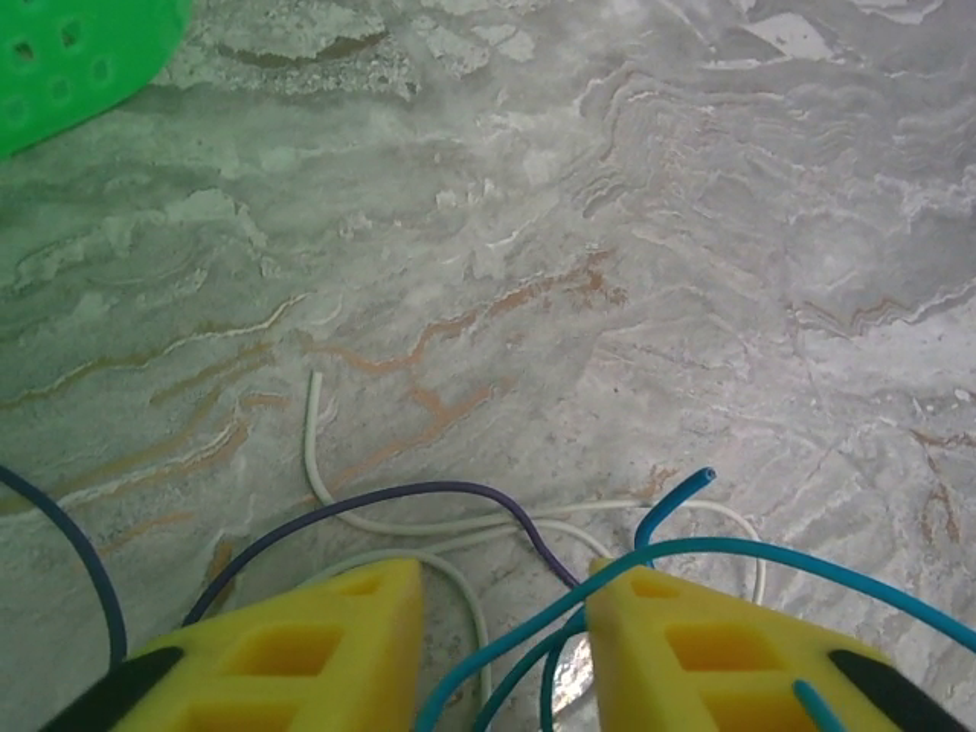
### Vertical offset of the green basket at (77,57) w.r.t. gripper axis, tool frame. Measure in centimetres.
Up: 7.5 cm

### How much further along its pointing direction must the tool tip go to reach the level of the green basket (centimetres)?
3.3 cm

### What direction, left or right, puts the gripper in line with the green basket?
Left

